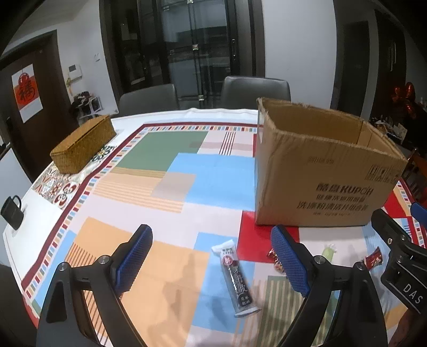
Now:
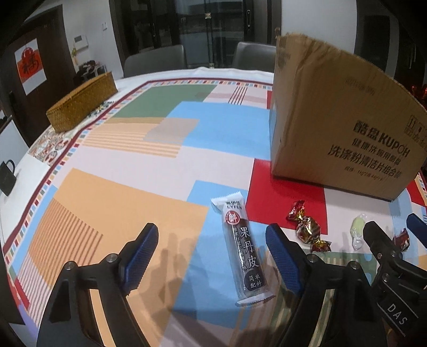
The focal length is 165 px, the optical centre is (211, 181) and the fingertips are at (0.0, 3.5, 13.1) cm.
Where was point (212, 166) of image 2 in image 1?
[210, 220]
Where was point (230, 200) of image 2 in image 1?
[225, 247]
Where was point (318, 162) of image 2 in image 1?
[291, 213]
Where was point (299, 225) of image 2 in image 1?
[275, 261]
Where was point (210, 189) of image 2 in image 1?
[210, 239]
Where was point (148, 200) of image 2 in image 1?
[163, 248]
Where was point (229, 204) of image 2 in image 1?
[224, 251]
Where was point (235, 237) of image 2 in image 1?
[230, 273]
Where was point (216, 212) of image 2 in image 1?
[216, 255]
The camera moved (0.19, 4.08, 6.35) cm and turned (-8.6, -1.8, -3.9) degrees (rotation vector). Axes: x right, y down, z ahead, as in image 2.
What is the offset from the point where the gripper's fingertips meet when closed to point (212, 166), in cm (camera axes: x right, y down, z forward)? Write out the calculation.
In image 1: (210, 220)
Lens distortion: small
Without the rotation = (210, 220) rotated by (8.6, 1.8, 3.9) degrees = (213, 195)
Disparity in y = 195 - 166 = 29 px
Pixels from centre = 195 - 181 = 14 px
Depth = (focal length * move down - pixels from centre * move ahead) / disparity = (165 * 4.08 - 14 * 6.35) / 29 = (673.2 - 88.9) / 29 = 584.3 / 29 = 20.1 cm
Right of the camera = (x - centre x) * depth / focal length = (212 - 211) * 20.1 / 165 = 0.1 cm
Down from the camera = (y - centre y) * depth / focal length = (166 - 181) * 20.1 / 165 = -1.8 cm
From the fingertips = (right, down, depth) - fingertips = (0.1, -1.8, 20.1) - (0.0, 3.5, 13.1) = (0.1, -5.3, 7.0) cm
Would closing now pinch that exact spot? no
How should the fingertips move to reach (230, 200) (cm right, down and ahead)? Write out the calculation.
In image 1: (225, 247)
Lens distortion: too large to triangulate
Depth ~ 16.3 cm
Right of the camera = (x - centre x) * depth / focal length = (230 - 211) * 16.3 / 165 = 1.9 cm
Down from the camera = (y - centre y) * depth / focal length = (200 - 181) * 16.3 / 165 = 1.9 cm
From the fingertips = (right, down, depth) - fingertips = (1.9, 1.9, 16.3) - (0.0, 3.5, 13.1) = (1.9, -1.6, 3.2) cm
Would closing now pinch that exact spot? no
